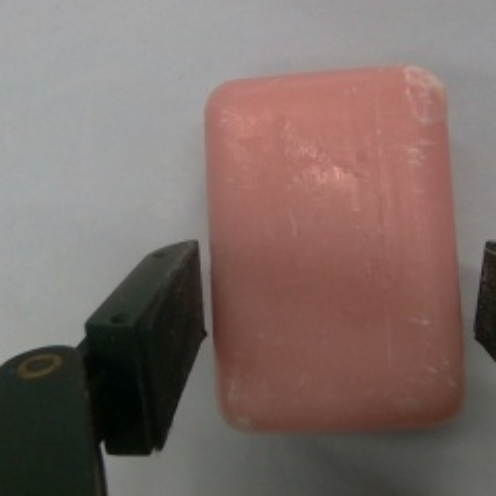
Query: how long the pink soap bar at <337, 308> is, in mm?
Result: 72 mm
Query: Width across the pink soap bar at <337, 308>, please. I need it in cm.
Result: 4.9 cm
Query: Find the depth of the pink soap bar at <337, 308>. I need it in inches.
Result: 3.4 in
